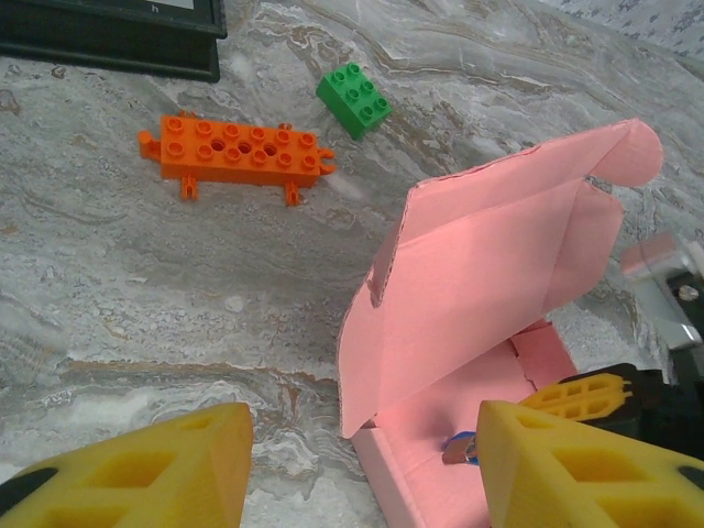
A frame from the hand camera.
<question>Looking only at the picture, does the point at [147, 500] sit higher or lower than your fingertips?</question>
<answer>lower</answer>
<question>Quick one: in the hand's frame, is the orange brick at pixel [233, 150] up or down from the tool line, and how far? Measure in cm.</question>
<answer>2.2 centimetres up</answer>
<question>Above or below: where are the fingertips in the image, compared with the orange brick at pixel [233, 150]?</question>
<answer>below</answer>
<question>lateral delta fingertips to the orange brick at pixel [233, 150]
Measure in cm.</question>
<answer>7.9 centimetres left</answer>
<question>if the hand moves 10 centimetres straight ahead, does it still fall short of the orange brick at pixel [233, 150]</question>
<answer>yes</answer>
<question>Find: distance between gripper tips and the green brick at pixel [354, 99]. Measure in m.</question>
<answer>around 0.265 metres</answer>
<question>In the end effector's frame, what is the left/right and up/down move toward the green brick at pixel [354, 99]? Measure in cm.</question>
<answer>0.6 centimetres left, 4.5 centimetres up</answer>
